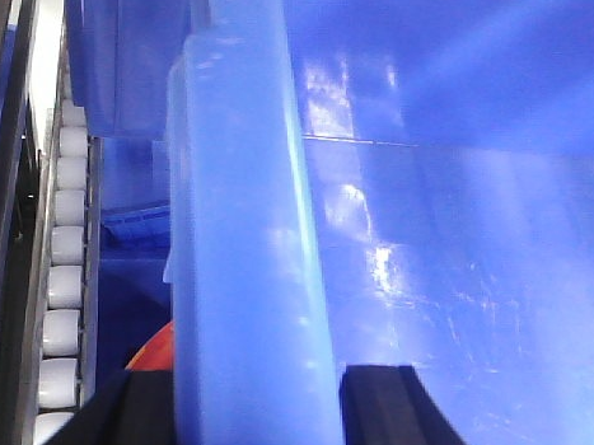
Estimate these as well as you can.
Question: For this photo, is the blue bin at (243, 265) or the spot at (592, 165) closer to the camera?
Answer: the blue bin at (243, 265)

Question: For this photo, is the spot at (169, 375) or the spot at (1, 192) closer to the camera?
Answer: the spot at (169, 375)

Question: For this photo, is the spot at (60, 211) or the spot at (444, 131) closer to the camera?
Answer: the spot at (444, 131)

